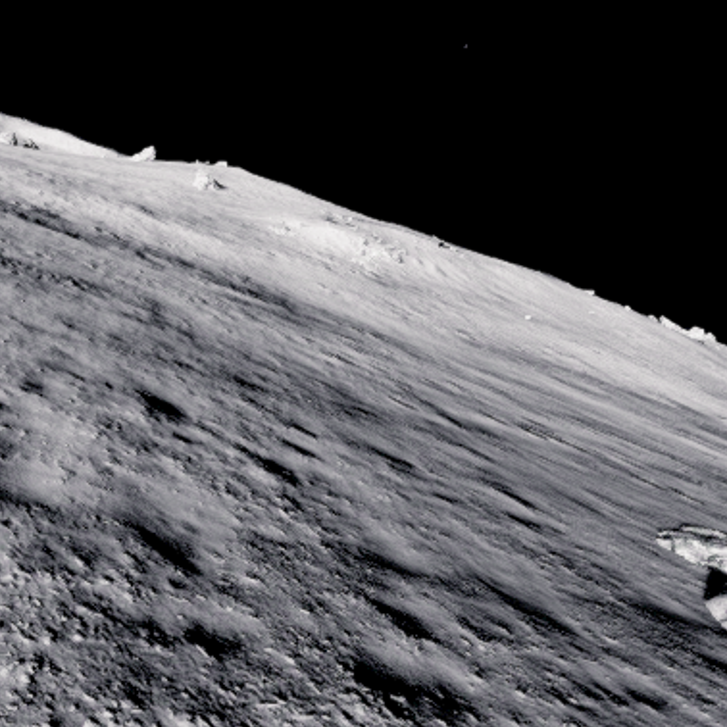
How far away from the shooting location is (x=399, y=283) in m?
49.8

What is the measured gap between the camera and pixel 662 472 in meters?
19.7

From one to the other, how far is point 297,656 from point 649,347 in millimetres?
61892

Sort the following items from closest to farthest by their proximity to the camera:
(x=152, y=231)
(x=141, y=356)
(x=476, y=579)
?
(x=476, y=579) → (x=141, y=356) → (x=152, y=231)

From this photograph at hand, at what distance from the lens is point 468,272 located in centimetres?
6181

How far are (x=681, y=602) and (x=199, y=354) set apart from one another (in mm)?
9661

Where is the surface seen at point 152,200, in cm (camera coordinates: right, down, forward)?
(-1948, -1506, 5365)

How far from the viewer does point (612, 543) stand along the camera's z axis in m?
11.0

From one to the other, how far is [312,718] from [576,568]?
5807mm

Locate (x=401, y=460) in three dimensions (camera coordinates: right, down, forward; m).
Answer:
(0.60, 1.61, 11.28)

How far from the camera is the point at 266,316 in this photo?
74.3 feet

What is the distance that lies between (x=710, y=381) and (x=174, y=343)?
53.5 metres

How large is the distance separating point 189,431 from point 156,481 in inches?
73.9

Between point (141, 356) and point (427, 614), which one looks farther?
point (141, 356)

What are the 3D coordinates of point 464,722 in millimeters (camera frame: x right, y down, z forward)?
(702, 2561, 5013)

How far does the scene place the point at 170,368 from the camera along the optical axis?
38.6 feet

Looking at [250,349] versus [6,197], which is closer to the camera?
[250,349]

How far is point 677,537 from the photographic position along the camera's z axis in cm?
1229

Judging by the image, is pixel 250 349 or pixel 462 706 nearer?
pixel 462 706

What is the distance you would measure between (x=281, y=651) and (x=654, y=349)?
6256 centimetres

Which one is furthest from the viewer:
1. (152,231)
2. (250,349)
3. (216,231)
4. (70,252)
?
(216,231)

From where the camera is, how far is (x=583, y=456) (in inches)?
696

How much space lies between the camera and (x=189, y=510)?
6736 millimetres
